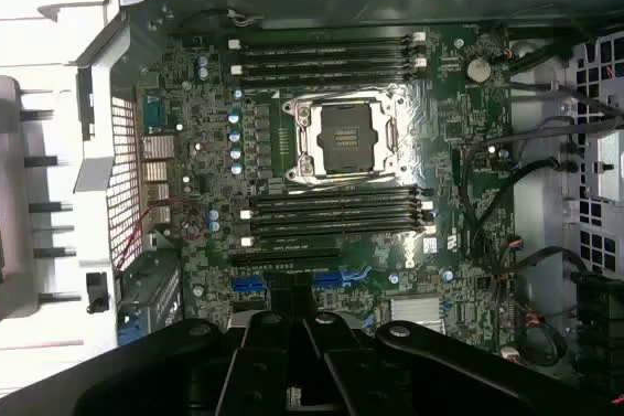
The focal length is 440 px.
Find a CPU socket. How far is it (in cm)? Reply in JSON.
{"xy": [346, 135], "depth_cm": 36.2}
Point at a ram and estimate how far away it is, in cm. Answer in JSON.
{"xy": [337, 205], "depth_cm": 36.5}
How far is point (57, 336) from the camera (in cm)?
38.0
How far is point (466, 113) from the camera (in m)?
0.367
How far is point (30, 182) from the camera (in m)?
0.376
